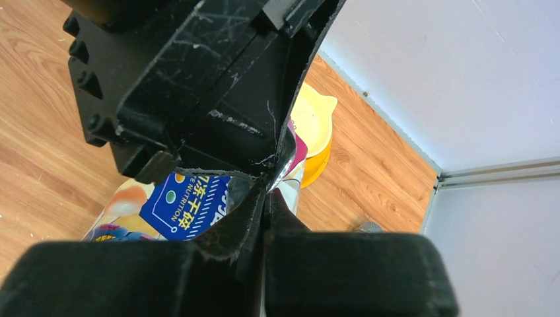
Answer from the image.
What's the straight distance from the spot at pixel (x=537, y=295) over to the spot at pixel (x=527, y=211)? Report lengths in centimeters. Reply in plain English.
Straight-line distance, the spot at pixel (x=537, y=295) to the spot at pixel (x=527, y=211): 15.3 cm.

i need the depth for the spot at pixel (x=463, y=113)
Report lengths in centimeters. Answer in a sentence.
The camera is separated from the spot at pixel (x=463, y=113) by 53.6 cm.

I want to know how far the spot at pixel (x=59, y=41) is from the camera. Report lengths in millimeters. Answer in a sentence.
The spot at pixel (x=59, y=41) lies at roughly 356 mm from the camera.

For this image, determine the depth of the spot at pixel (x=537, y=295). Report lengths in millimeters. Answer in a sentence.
From the viewpoint of this photo, the spot at pixel (x=537, y=295) is 436 mm away.

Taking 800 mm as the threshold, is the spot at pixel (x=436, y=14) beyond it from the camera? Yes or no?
no

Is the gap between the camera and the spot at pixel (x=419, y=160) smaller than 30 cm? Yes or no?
no

